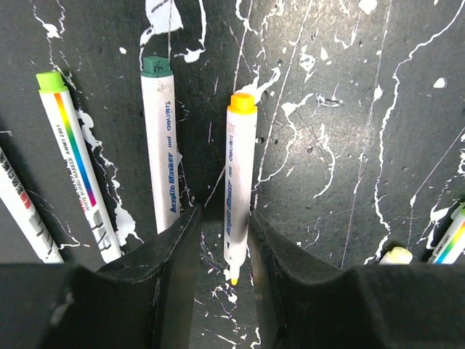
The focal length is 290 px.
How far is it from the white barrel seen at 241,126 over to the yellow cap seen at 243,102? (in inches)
The yellow cap seen at 243,102 lies at a distance from the white barrel seen at 241,126 of about 0.4 inches.
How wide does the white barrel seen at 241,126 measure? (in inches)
Side to side, the width of the white barrel seen at 241,126 is about 0.5 inches.
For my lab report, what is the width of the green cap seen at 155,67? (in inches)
The estimated width of the green cap seen at 155,67 is 0.4 inches.
